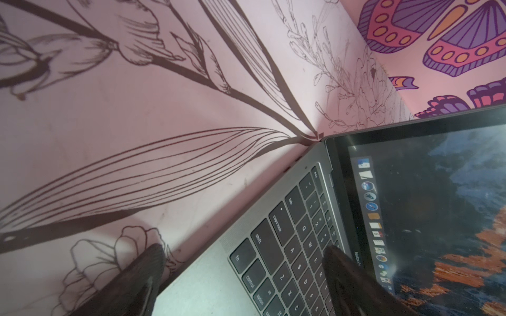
the laptop from gripper fingertips ... 140mm
